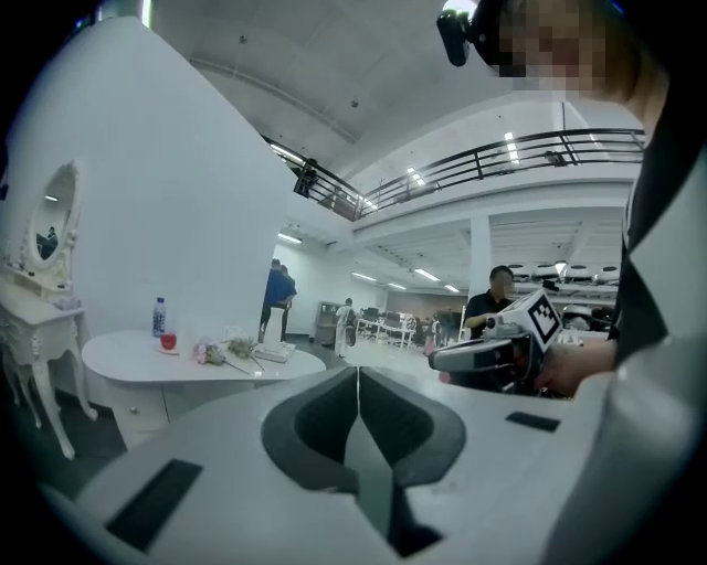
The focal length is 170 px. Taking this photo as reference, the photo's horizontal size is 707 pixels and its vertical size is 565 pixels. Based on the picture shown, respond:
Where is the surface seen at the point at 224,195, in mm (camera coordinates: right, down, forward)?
(-882, -590, 871)

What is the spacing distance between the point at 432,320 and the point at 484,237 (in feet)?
12.82

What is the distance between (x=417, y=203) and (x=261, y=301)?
8.150ft

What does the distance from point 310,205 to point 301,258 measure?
1.53 m

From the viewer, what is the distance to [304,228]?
359.6cm

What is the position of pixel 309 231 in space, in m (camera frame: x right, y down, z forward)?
(-1.057, -1.197, 3.652)

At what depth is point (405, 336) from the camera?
17.237ft

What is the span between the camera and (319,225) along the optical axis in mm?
3049

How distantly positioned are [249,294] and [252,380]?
63.6 centimetres

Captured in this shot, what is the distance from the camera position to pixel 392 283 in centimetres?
498.6

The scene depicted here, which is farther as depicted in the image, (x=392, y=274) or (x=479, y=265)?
(x=392, y=274)

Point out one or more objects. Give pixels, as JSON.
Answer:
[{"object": "table", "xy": [134, 358]}]

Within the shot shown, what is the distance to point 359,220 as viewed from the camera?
343.1 cm

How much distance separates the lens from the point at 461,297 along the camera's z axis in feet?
15.86

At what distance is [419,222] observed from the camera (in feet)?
7.78

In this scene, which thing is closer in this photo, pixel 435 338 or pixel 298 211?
pixel 298 211

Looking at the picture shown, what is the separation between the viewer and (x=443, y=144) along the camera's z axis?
2.72m

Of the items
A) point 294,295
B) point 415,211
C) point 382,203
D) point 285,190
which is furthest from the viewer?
point 382,203
